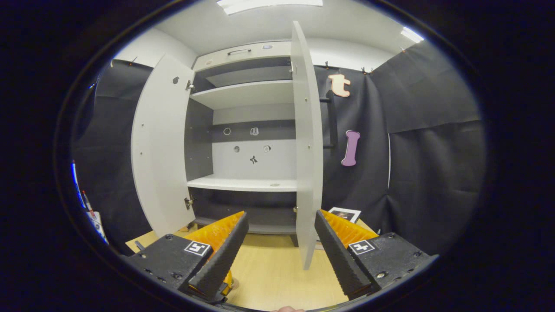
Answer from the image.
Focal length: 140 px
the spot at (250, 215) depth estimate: 63.4 cm.
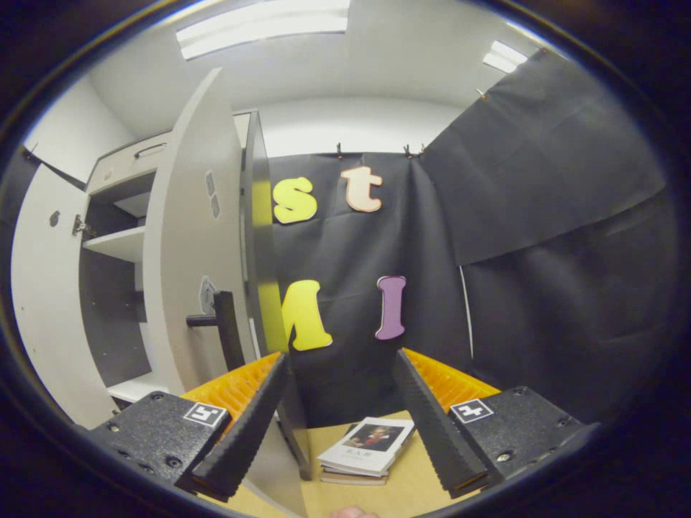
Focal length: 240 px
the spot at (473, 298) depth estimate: 86.5 cm.
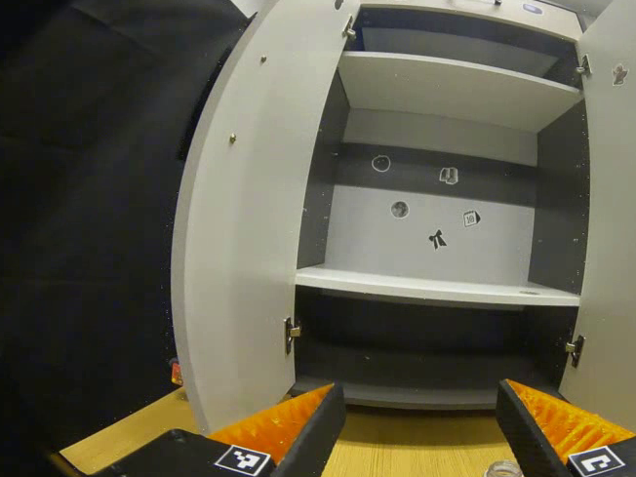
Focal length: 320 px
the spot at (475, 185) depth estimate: 63.1 cm.
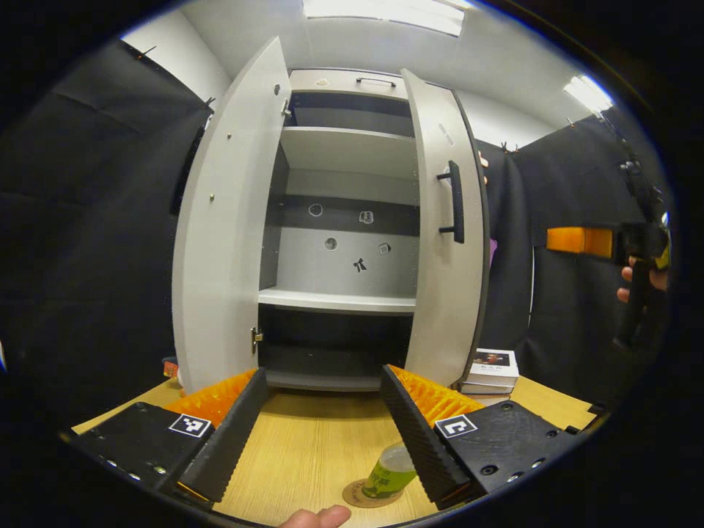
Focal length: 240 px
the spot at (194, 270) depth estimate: 18.4 cm.
